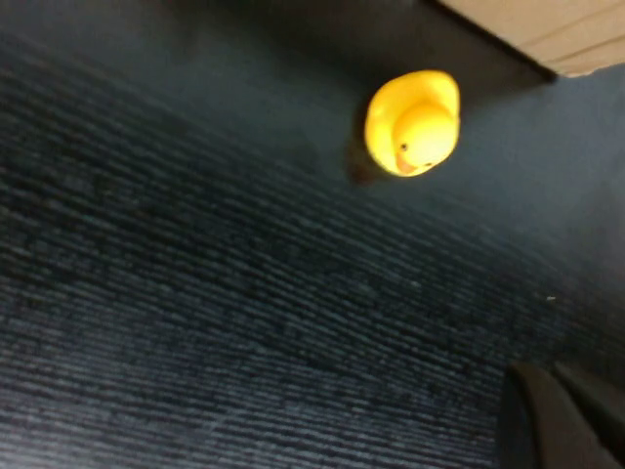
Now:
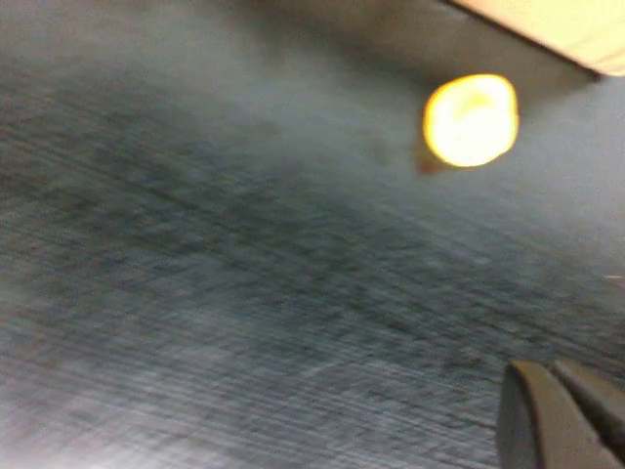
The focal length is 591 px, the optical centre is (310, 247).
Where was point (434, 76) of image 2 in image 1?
[373, 70]
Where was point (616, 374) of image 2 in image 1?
hidden
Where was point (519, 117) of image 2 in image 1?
[461, 121]
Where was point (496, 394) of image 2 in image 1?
[425, 431]
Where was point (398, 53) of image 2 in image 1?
[333, 38]
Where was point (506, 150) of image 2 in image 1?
[447, 158]
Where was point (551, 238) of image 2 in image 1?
[490, 259]
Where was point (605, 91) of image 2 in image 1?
[560, 94]
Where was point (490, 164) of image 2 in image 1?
[431, 173]
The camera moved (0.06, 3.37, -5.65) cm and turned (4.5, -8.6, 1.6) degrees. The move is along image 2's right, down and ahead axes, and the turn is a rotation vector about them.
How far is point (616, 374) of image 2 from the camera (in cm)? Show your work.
In image 1: hidden, so can't triangulate
Estimated depth: about 37.7 cm
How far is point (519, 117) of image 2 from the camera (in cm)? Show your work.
In image 1: (461, 121)
Lens distortion: small
With the camera's turn undone = (461, 121) rotated by (-4.5, 8.6, -1.6) degrees = (554, 158)
Parallax in y = 158 - 117 = 41 px
Pixels from centre = 158 - 247 = -89 px
Depth = (focal length * move down - pixels from centre * move ahead) / parallax = (591 * 3.37 - (-89) * (-5.65)) / 41 = (1991.67 - 502.85) / 41 = 1488.82 / 41 = 36.3 cm
